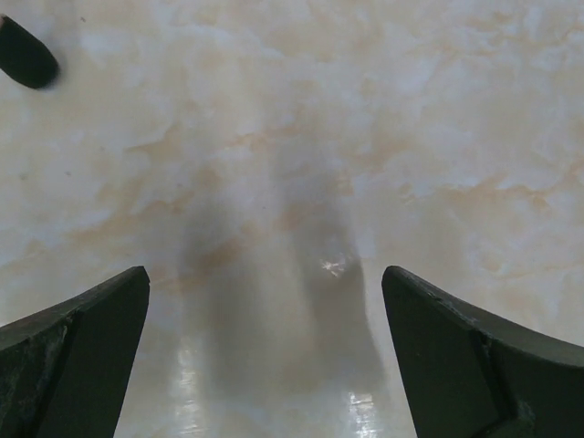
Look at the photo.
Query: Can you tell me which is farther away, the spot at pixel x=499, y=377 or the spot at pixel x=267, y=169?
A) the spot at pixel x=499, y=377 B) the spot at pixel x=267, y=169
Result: B)
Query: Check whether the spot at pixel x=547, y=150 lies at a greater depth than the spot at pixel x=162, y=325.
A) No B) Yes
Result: B)
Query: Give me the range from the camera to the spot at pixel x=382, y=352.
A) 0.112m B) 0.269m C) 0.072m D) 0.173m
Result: D)
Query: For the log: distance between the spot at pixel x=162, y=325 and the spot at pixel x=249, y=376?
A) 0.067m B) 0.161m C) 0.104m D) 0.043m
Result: D)
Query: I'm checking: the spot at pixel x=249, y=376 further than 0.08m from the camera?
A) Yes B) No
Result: A)
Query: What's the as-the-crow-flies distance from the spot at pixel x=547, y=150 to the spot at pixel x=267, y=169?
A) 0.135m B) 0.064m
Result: A)
